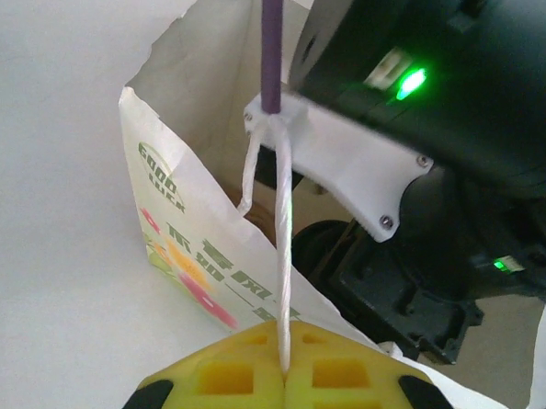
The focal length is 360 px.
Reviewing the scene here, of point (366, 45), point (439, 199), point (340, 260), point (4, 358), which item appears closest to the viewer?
point (366, 45)

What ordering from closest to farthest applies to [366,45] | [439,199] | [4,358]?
[366,45]
[439,199]
[4,358]

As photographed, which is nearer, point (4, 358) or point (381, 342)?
point (381, 342)

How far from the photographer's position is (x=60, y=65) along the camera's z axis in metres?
0.448

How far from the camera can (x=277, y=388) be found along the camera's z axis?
2.40 inches

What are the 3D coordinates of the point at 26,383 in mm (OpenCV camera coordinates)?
(-209, 152, 307)

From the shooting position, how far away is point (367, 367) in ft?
0.222

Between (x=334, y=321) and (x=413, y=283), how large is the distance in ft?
0.128

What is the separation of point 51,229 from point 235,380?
0.363 meters

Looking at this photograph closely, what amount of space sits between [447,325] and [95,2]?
0.587 metres

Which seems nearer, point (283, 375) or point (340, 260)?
point (283, 375)

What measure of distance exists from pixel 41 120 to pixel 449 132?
0.457 metres

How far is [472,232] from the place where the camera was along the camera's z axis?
0.396ft

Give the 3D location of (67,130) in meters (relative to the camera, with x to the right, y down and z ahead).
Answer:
(-0.235, -0.084, 0.414)

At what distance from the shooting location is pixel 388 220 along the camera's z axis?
0.151 meters

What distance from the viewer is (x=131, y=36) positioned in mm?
498

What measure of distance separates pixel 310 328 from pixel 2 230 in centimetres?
38.2

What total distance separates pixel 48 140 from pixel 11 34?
6.43 inches

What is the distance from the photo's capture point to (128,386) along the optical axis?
0.325m

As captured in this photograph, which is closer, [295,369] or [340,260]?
[295,369]

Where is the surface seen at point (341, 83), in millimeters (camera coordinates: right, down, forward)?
(14, -24, 71)

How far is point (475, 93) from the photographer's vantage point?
0.067m

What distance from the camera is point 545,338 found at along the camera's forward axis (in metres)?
0.463
